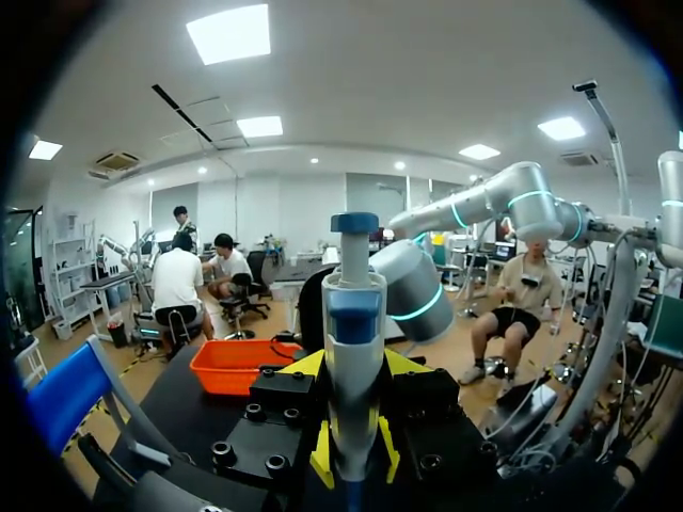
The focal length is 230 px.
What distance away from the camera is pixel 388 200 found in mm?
5694

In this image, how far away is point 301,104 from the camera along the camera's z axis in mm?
2082

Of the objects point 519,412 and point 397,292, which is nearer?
point 397,292

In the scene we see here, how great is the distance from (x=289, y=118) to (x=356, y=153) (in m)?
1.622

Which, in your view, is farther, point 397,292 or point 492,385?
point 492,385

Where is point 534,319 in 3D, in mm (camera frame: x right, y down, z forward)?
(1309, 380, 1212)

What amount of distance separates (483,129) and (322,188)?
380.8cm

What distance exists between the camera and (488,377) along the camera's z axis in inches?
57.61

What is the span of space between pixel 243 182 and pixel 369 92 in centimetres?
394.7

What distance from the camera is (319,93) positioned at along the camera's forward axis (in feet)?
6.202

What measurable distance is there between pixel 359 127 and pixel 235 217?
11.730 ft

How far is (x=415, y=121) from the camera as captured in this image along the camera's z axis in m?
2.569

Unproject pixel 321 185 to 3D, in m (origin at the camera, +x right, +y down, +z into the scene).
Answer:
(-0.732, -1.967, 5.172)

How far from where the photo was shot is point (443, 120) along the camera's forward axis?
7.904 ft

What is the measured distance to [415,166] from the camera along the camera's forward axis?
4612 millimetres

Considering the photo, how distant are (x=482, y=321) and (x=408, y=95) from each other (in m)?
2.358

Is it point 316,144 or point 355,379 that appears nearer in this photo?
point 355,379

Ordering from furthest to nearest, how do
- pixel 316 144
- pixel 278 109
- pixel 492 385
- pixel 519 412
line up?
pixel 316 144 → pixel 278 109 → pixel 492 385 → pixel 519 412

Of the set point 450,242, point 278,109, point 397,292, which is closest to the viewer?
point 397,292

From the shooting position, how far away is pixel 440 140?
3168mm

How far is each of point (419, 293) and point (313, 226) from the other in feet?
16.824

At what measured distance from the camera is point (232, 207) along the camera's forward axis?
475.0 cm

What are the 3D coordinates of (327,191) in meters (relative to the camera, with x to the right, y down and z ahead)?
(-0.606, -1.817, 5.235)
